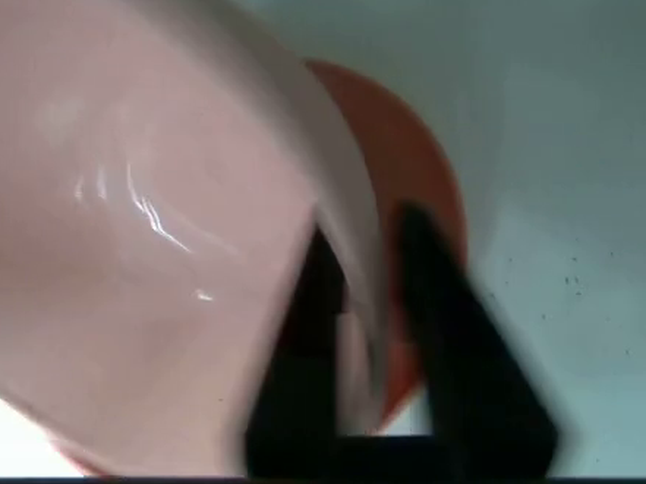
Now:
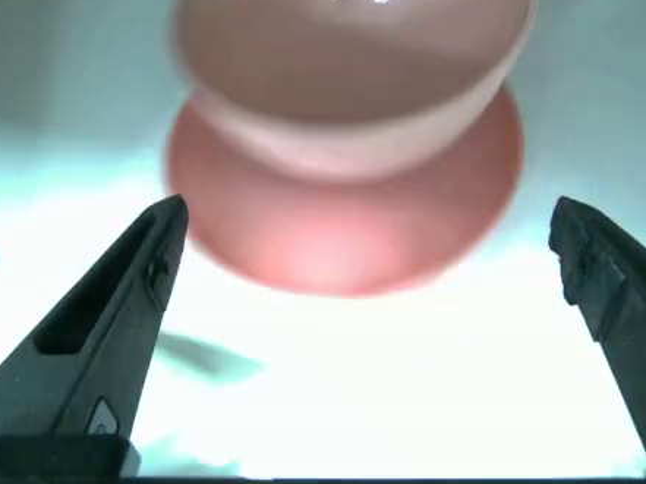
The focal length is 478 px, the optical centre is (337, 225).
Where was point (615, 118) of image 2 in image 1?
[590, 191]
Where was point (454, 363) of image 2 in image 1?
out of view
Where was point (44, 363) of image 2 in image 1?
on the gripper
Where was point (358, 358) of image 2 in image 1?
out of view
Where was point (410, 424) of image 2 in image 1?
out of view
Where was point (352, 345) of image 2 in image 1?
out of view
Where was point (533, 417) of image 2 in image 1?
out of view
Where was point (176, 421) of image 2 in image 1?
out of view
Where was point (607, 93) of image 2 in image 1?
[576, 154]
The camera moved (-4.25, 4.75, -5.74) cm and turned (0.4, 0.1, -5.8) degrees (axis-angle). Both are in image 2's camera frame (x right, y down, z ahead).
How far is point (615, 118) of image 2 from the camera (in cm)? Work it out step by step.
Same point in image 1: (590, 191)
Lens distortion: small
Corrected for the turn = (590, 191) rotated by (-0.4, -0.1, 5.8) degrees = (591, 220)
Shift in y = 220 - 118 = 102 px
Pixels from centre = 220 - 225 = -5 px
Depth = (focal length * move down - pixels from centre * move ahead) / shift = (478 * 4.75 - (-5) * (-5.74)) / 102 = (2270.5 - 28.7) / 102 = 2241.8 / 102 = 22.0 cm
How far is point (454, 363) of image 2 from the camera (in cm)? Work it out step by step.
Same point in image 1: out of view, so can't triangulate
Estimated depth ~ 18.9 cm
